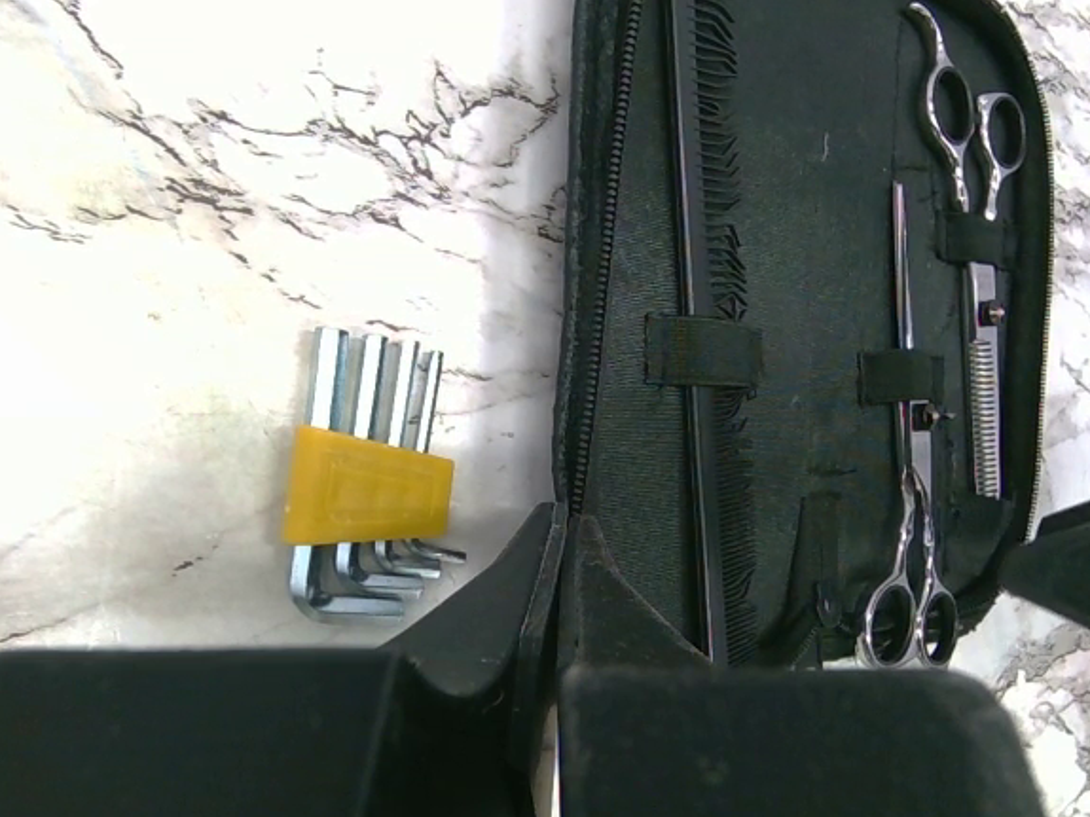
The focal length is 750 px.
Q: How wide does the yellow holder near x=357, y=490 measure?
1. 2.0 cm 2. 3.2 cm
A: 1
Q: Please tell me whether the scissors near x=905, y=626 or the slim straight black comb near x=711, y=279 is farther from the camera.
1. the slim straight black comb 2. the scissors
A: 2
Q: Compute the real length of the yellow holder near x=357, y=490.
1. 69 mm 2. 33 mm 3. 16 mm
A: 2
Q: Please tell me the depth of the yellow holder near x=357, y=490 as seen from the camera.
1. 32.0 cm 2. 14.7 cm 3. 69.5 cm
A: 2
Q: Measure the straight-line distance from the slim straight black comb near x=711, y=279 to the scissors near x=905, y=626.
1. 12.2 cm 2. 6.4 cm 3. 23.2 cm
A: 1
